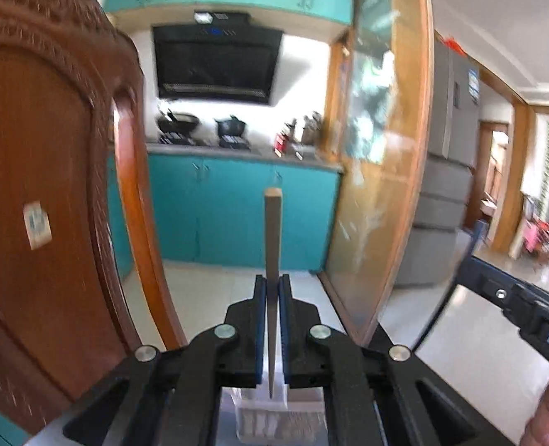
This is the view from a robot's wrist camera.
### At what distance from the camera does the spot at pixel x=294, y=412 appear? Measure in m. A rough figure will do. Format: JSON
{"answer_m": 0.3}

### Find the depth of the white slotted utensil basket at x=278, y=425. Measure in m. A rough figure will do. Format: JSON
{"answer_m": 0.3}

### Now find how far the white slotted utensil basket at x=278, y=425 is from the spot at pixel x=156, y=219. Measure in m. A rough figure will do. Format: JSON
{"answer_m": 1.5}

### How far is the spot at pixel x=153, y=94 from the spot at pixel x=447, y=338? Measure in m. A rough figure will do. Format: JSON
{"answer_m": 2.7}

